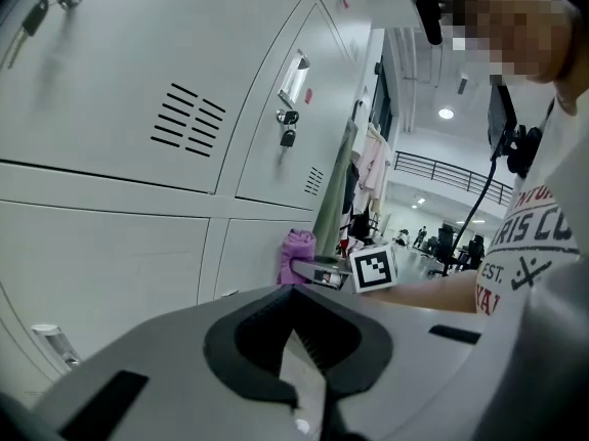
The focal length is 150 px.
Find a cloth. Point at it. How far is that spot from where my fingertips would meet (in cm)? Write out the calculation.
Where the fingertips would meet: pixel (301, 281), depth ~ 11.0 cm
Cloth: pixel (296, 253), depth ~ 29.0 cm
Ahead = object depth - fingertip depth = 29.0 - 11.0 = 18.0 cm
Right of the fingertips ~ 0.2 cm
Down from the fingertips ~ 2.9 cm
Straight-line distance = sqrt(ahead**2 + right**2 + down**2) = sqrt(18.0**2 + 0.2**2 + 2.9**2) = 18.2 cm
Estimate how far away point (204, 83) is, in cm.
12.3
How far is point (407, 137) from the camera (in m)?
4.44
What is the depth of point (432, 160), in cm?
405.3
